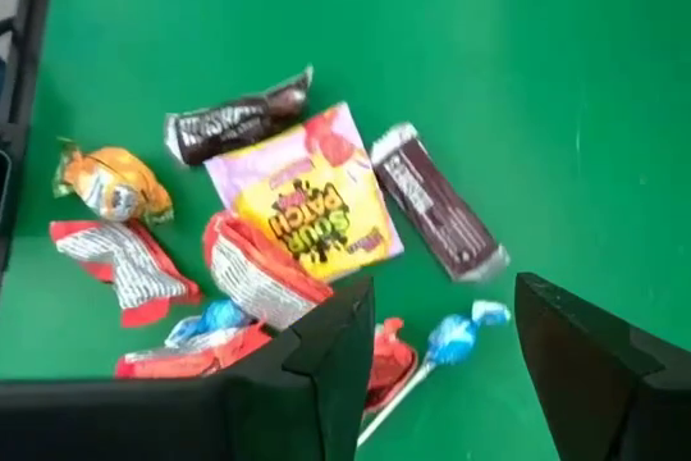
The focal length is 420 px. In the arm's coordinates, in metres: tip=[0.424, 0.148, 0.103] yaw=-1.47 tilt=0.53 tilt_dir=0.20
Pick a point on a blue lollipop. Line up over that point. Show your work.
Blue lollipop: at (445, 341)
Going straight down, the gripper lands at: (435, 300)
Error right in the picture ~ 0.004 m
Error up in the picture ~ -0.019 m
Picture right, in the arm's axes = (cos(yaw), sin(yaw)) = (cos(-1.47), sin(-1.47)) = (0.101, -0.995)
Picture up, in the arm's axes = (-sin(yaw), cos(yaw)) = (0.995, 0.101)
Move = error right * picture right + error up * picture up = 0.004 * (0.101, -0.995) + (-0.019) * (0.995, 0.101) = (-0.019, -0.006) m
New position = tip + move = (0.424, 0.148) + (-0.019, -0.006) = (0.405, 0.142) m
Length of the move = sqrt((-0.019)**2 + (-0.006)**2) = 0.01992 m
Lined up before the move (within 0.02 m)? 0.01992 < 0.02, so yes
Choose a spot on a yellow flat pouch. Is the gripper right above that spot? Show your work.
Yellow flat pouch: at (306, 215)
Going straight down, the gripper lands at: (435, 300)
Error right in the picture ~ -0.062 m
Error up in the picture ~ 0.040 m
Picture right, in the arm's axes = (cos(yaw), sin(yaw)) = (cos(-1.47), sin(-1.47)) = (0.101, -0.995)
Picture up, in the arm's axes = (-sin(yaw), cos(yaw)) = (0.995, 0.101)
Move = error right * picture right + error up * picture up = -0.062 * (0.101, -0.995) + 0.040 * (0.995, 0.101) = (0.034, 0.066) m
New position = tip + move = (0.424, 0.148) + (0.034, 0.066) = (0.458, 0.214) m
Length of the move = sqrt(0.034**2 + 0.066**2) = 0.074 m
Lined up (within 0.02 m)? 0.074 >= 0.02, so no
